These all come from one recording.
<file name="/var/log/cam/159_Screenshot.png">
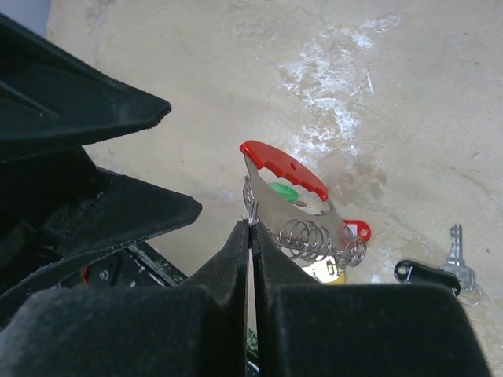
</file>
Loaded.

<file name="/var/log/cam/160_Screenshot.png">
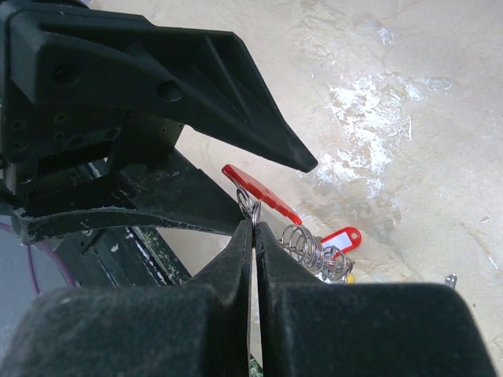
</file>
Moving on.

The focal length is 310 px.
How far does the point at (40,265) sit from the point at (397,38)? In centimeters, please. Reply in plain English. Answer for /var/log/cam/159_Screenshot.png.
Straight line: 30.2 cm.
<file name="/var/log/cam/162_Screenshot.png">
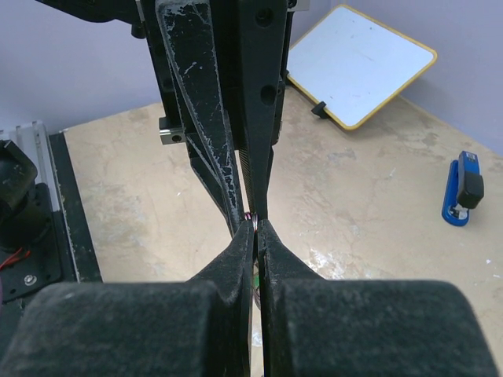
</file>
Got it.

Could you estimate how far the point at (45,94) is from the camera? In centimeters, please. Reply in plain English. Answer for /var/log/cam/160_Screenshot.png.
Looks like 9.0 cm.
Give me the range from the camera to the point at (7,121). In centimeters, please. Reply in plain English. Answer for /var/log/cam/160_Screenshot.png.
The depth is 10.3 cm.
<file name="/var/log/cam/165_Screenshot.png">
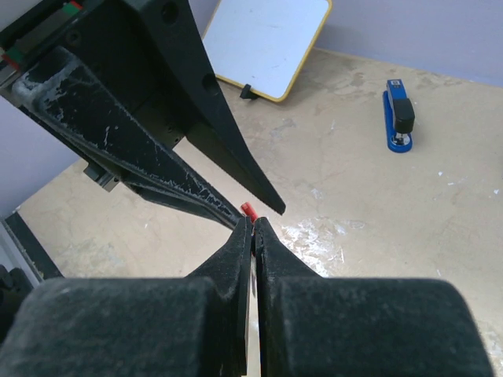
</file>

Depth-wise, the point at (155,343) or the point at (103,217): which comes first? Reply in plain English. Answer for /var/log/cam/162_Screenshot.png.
That would be the point at (155,343).
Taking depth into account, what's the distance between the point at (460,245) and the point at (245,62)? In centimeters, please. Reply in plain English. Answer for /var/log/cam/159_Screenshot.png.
26.8 cm or so.
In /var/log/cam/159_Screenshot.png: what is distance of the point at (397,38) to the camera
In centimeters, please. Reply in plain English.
Roughly 25.9 cm.
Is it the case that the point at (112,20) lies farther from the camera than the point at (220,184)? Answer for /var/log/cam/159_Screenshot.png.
yes
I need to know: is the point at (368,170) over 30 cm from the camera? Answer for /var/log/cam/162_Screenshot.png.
yes
